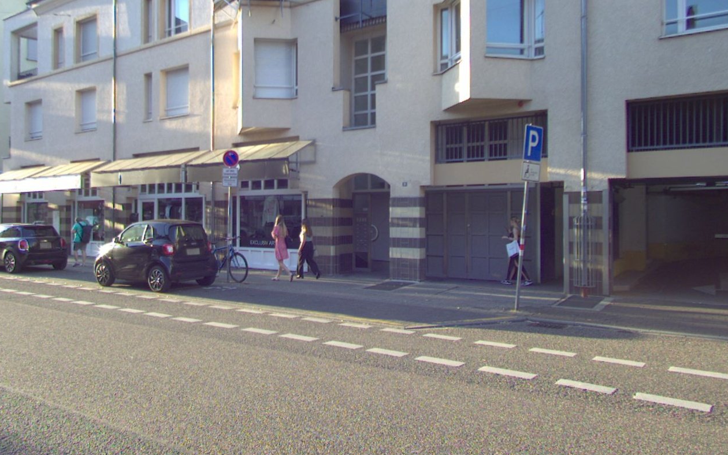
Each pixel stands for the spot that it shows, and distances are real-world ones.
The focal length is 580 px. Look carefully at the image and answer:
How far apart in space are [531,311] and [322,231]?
21.4 feet

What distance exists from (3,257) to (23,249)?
2.42 feet

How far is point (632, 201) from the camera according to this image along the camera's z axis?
16.3m

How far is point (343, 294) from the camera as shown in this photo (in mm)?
12540

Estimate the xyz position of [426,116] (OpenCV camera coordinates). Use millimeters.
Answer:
(1463, -2570, 14055)

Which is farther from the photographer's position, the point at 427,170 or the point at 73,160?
the point at 73,160

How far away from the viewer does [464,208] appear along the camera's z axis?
1515 cm

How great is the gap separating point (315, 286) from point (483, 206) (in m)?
4.67

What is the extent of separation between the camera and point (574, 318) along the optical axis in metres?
9.98

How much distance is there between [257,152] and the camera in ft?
52.3

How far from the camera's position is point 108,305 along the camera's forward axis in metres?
10.2

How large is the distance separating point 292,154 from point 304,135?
797 mm

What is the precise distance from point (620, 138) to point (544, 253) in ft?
11.1

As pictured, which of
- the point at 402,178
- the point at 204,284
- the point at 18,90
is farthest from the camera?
the point at 18,90

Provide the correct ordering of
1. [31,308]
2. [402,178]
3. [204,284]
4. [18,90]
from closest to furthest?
[31,308], [204,284], [402,178], [18,90]

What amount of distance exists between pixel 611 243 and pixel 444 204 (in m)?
4.25

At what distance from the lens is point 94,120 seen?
21107 mm

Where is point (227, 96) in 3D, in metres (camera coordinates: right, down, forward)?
(-4.18, -3.91, 17.19)

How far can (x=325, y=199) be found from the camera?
15.4 m

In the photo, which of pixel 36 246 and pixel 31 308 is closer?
pixel 31 308

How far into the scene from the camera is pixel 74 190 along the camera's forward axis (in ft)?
63.0

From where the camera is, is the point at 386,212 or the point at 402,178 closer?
the point at 402,178

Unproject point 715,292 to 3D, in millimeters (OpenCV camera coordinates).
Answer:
(7062, 1262, 12978)
